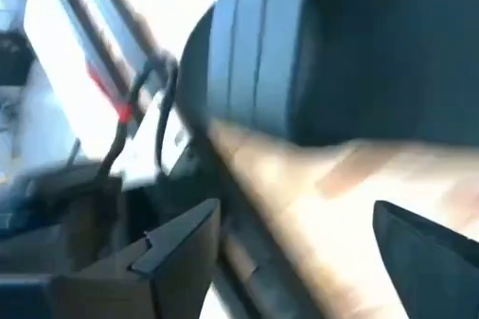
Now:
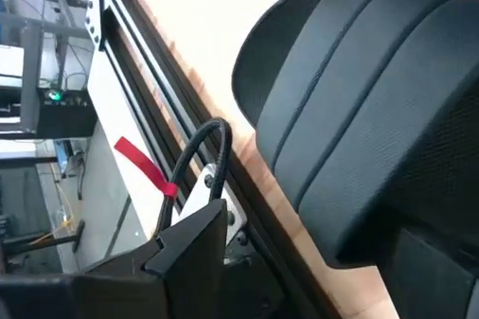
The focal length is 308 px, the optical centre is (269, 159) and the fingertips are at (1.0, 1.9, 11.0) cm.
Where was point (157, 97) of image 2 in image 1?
[105, 37]
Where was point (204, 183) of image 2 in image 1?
[156, 108]
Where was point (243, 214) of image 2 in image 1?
[190, 133]
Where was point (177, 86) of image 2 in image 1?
[125, 28]
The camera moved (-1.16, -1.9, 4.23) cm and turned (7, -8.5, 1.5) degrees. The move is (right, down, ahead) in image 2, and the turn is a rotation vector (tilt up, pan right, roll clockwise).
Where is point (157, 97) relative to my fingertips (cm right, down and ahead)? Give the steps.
Same point in image 1: (105, 37)
Lens distortion: small
Without the rotation = (105, 37) rotated by (-7, 8.5, -1.5) degrees = (162, 88)
Shift in y = 88 - 97 = -9 px, too small to triangulate
Depth by eye ~ 28.7 cm
Right of the camera = (x - centre x) * depth / focal length = (157 - 269) * 28.7 / 308 = -10.4 cm
Down from the camera = (y - centre y) * depth / focal length = (97 - 159) * 28.7 / 308 = -5.8 cm
Offset = (right, down, depth) - fingertips = (-10.4, -5.8, 28.7) - (1.0, 1.9, 11.0) = (-11.4, -7.7, 17.7) cm
Is that point where the fingertips would close? no
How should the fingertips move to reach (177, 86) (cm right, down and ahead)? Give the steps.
Same point in image 1: (125, 28)
Lens distortion: small
Without the rotation = (125, 28) rotated by (-7, 8.5, -1.5) degrees = (179, 79)
Shift in y = 79 - 86 = -7 px, too small to triangulate
Depth by eye ~ 25.5 cm
Right of the camera = (x - centre x) * depth / focal length = (177 - 269) * 25.5 / 308 = -7.6 cm
Down from the camera = (y - centre y) * depth / focal length = (86 - 159) * 25.5 / 308 = -6.0 cm
Offset = (right, down, depth) - fingertips = (-7.6, -6.0, 25.5) - (1.0, 1.9, 11.0) = (-8.6, -7.9, 14.5) cm
Is that point where the fingertips would close? no
